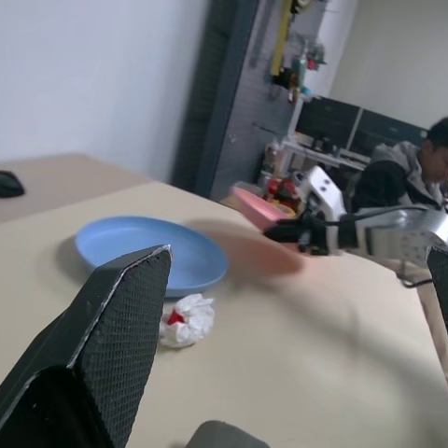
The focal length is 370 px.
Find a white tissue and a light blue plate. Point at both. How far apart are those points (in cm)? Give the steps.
White tissue: at (195, 308), depth ≈ 37.0 cm
Light blue plate: at (200, 261), depth ≈ 52.3 cm
Gap across the image ≈ 3.9 cm
Depth gap = 52.3 − 37.0 = 15.3 cm
Distance = √(gap across the image² + depth gap²) = √(3.9² + 15.3²) = 15.8 cm
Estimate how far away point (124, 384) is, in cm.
7.1
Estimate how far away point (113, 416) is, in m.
0.07
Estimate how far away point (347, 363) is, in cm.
41.9
